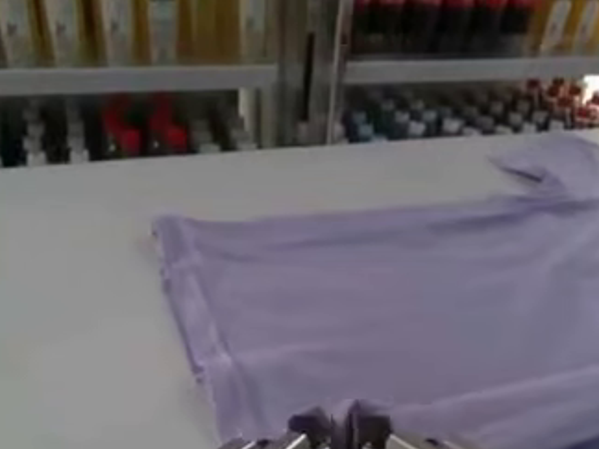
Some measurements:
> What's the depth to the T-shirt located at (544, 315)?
15.2 inches.
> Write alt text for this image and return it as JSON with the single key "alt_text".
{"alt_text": "Lavender fabric laid out on a white tabletop, with blurry shelves of bottles behind it and dark gripper tips at the bottom"}
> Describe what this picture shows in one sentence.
A light purple piece of fabric, possibly a garment, lies spread on a white surface in front of shelves stocked with bottles, with the tips of a gripper visible at the bottom edge.
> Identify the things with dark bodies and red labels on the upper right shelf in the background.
They look like bottles of a dark drink.
